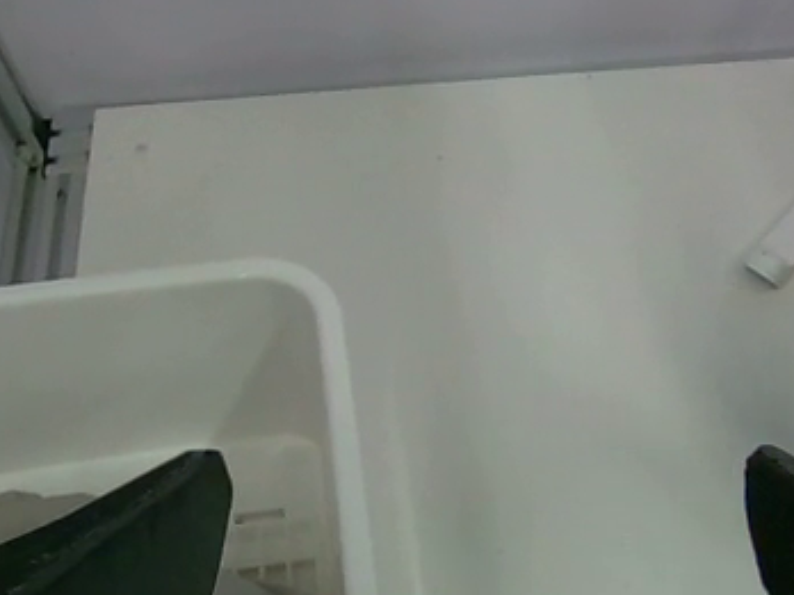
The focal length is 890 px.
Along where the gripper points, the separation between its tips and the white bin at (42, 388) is 20.5 cm.
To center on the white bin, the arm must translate left.
